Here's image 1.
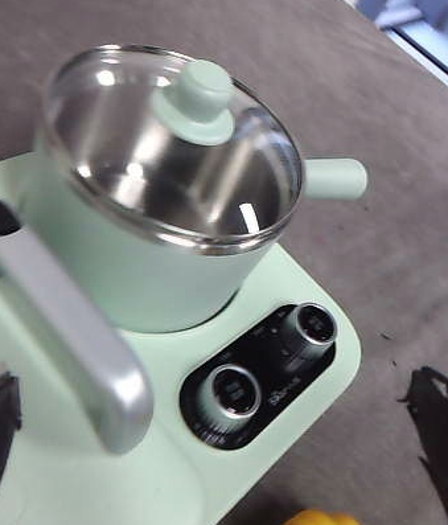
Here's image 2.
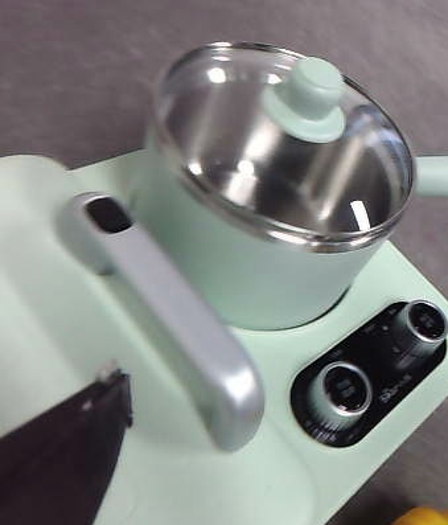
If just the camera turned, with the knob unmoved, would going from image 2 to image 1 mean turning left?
No.

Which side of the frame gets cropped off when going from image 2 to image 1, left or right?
Left.

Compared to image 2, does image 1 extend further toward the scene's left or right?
Right.

